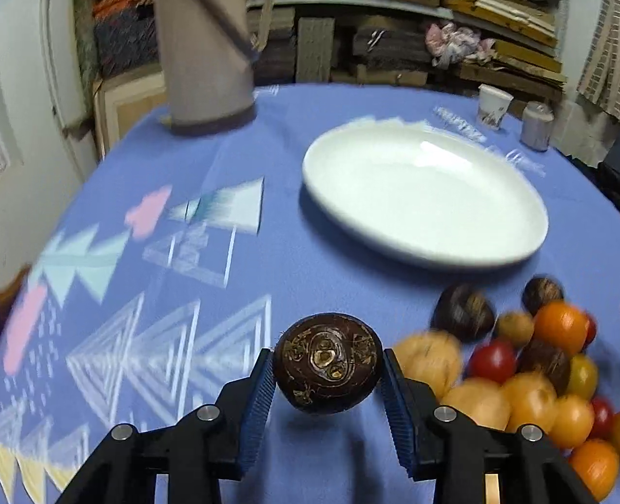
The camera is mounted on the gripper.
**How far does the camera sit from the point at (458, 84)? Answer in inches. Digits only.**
46.7

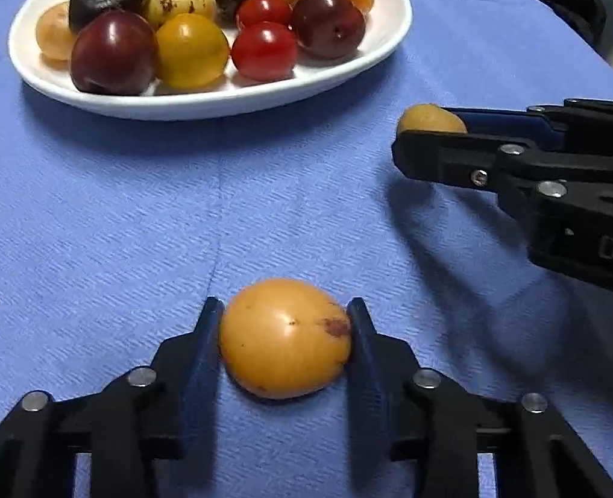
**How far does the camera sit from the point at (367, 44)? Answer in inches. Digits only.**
7.3

